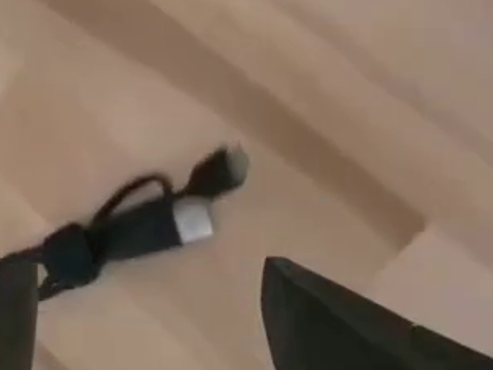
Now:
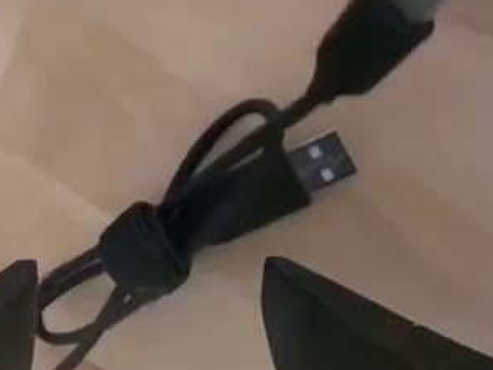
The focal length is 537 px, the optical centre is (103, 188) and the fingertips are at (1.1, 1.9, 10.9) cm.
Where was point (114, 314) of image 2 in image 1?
[43, 295]
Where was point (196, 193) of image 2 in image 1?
[110, 225]
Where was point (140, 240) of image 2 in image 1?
[71, 248]
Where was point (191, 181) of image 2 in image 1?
[109, 217]
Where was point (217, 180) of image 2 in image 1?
[126, 220]
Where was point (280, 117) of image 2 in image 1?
[170, 193]
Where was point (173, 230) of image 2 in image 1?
[93, 246]
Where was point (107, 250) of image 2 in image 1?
[47, 249]
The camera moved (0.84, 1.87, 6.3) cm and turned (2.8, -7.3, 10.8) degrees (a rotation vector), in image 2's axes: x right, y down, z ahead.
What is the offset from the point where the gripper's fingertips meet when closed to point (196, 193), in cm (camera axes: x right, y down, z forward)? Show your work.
In image 1: (110, 225)
Lens distortion: small
With the camera's turn undone = (110, 225) rotated by (-2.8, 7.3, -10.8) degrees = (188, 243)
Parallax in y = 243 - 193 = 50 px
Pixels from centre = 243 - 188 = 55 px
Depth = (focal length · move down - pixels from centre · move ahead) / parallax = (537 · 1.87 - 55 · 6.3) / 50 = (1004.19 - 346.5) / 50 = 657.69 / 50 = 13.2 cm
Right of the camera = (x - centre x) · depth / focal length = (196 - 103) · 13.2 / 537 = 2.3 cm
Down from the camera = (y - centre y) · depth / focal length = (193 - 188) · 13.2 / 537 = 0.1 cm
Offset = (right, down, depth) - fingertips = (2.3, 0.1, 13.2) - (1.1, 1.9, 10.9) = (1.2, -1.8, 2.3) cm
Between the fingers? no
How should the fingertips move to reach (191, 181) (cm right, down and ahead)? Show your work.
In image 1: (109, 217)
Lens distortion: small
With the camera's turn undone = (109, 217) rotated by (-2.8, 7.3, -10.8) degrees = (186, 236)
Parallax in y = 236 - 181 = 55 px
Pixels from centre = 236 - 188 = 48 px
Depth = (focal length · move down - pixels from centre · move ahead) / parallax = (537 · 1.87 - 48 · 6.3) / 55 = (1004.19 - 302.4) / 55 = 701.79 / 55 = 12.8 cm
Right of the camera = (x - centre x) · depth / focal length = (191 - 103) · 12.8 / 537 = 2.1 cm
Down from the camera = (y - centre y) · depth / focal length = (181 - 188) · 12.8 / 537 = -0.2 cm
Offset = (right, down, depth) - fingertips = (2.1, -0.2, 12.8) - (1.1, 1.9, 10.9) = (1.0, -2.1, 1.9) cm
Between the fingers? no
